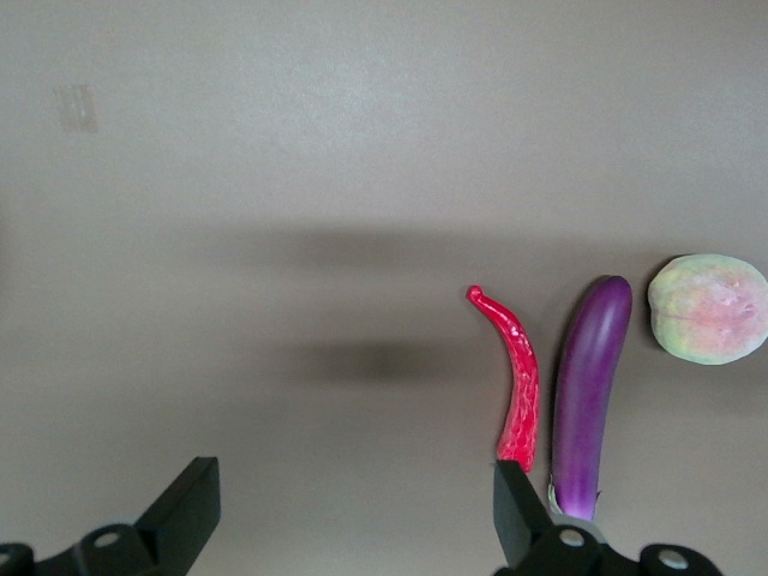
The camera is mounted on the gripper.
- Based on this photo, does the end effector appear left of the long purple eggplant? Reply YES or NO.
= YES
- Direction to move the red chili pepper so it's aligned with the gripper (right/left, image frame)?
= left
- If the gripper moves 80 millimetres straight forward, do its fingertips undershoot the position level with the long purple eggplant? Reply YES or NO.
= YES
